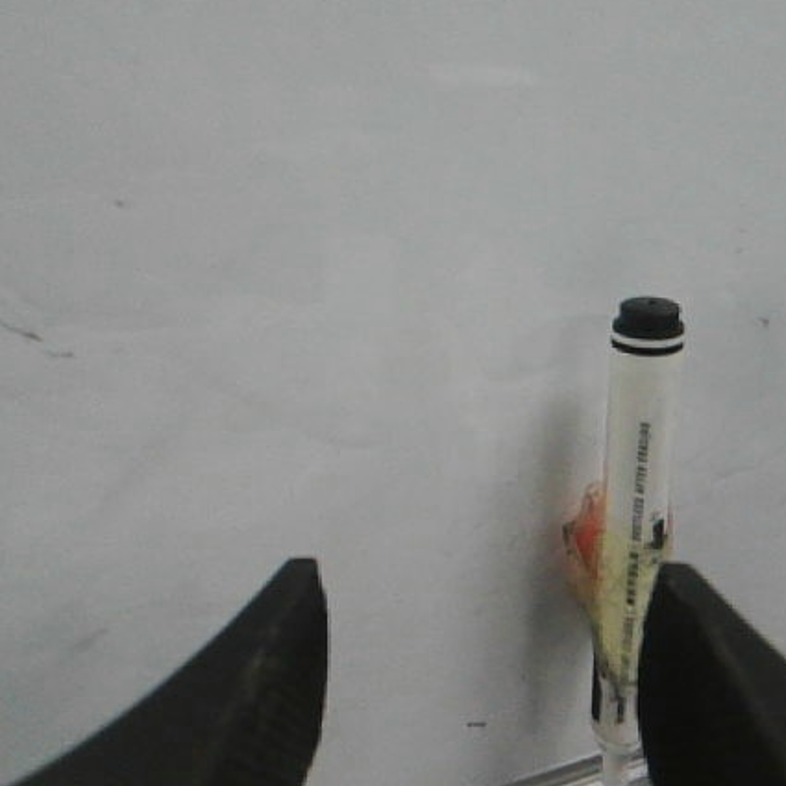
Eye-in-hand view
[request] Which way must you shift to be aligned with the pen: left or right?
a: left b: right
[reply] b
[request] What forward advance puts the fingertips level with the pen?
a: 0.076 metres b: 0.017 metres c: 0.036 metres d: 0.162 metres
[reply] a
